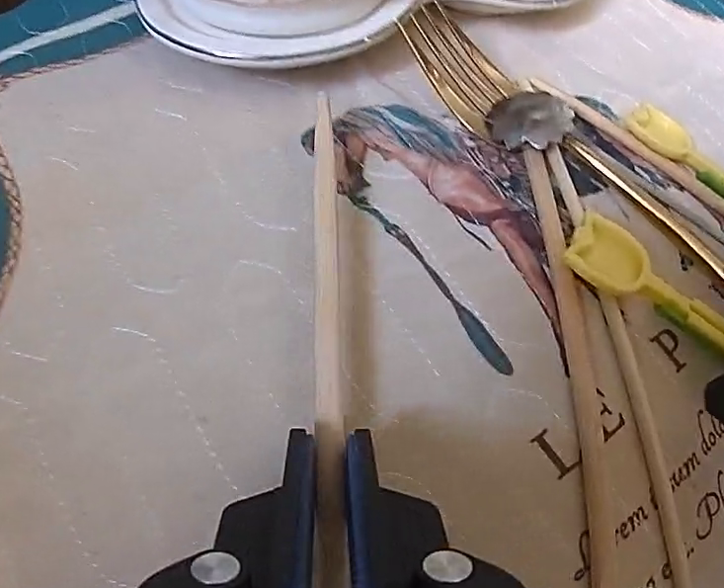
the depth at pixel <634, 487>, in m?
0.137 m

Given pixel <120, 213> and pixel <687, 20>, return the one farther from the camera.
pixel <687, 20>

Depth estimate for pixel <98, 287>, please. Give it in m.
0.152 m

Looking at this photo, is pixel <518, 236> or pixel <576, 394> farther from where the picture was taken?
pixel <518, 236>

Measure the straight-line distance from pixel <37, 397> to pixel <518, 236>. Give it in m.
0.139 m

